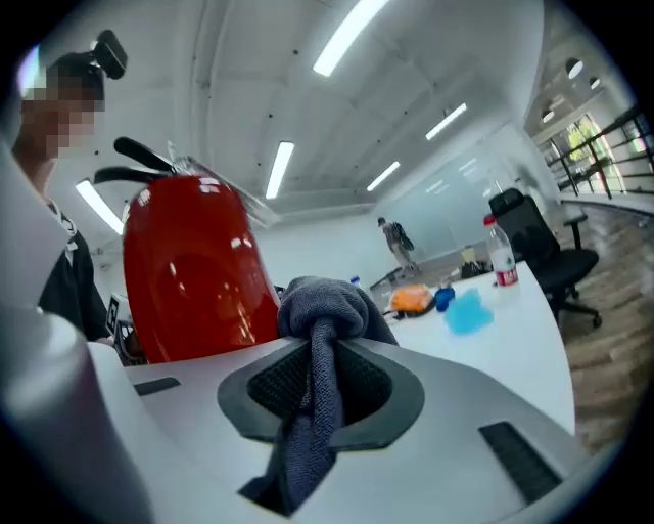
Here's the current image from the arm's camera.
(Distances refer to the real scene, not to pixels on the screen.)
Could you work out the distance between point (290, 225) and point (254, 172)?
~5.6 ft
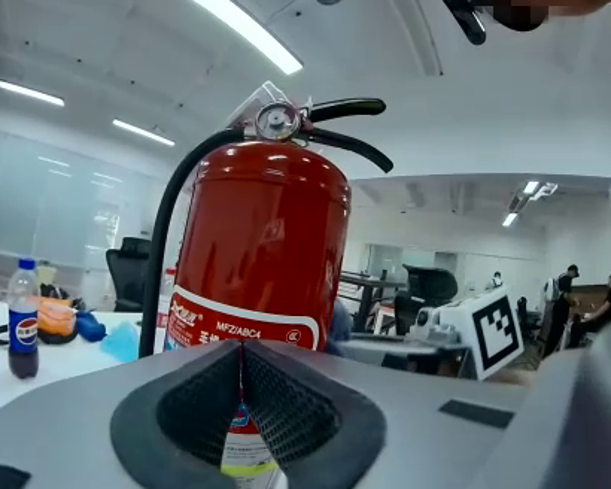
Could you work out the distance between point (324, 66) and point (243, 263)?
~11.2 ft
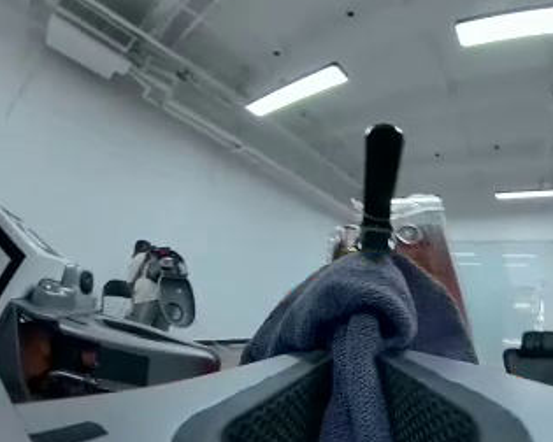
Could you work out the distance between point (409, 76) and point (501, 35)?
~5.6 ft
